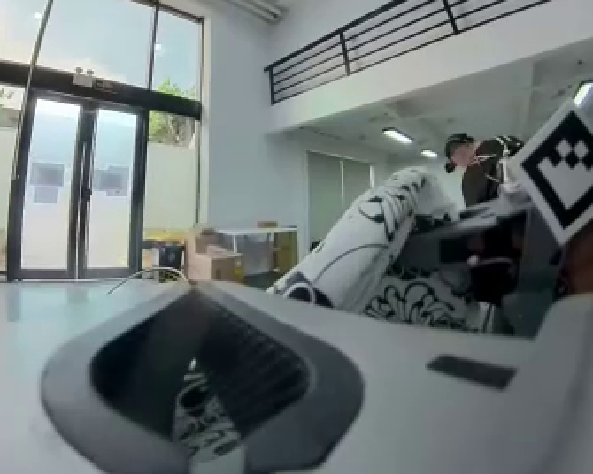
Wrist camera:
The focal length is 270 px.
1. Say the depth of the point at (128, 4). Measure in m.
Depth: 2.45 metres.
2. Farther one, the point at (268, 177) or the point at (130, 64)?
My answer is the point at (268, 177).
3. Find the depth of the point at (117, 84). Measure in m.
That's 2.59 metres.
4. Report the depth value at the point at (328, 99). Measure in m.
3.65 metres, roughly.
5. What's the distance to the point at (30, 230) from the camera position in m?
2.15 metres, roughly.
6. please estimate depth for the point at (98, 57)
Measure in m.
Looks like 2.33 metres.
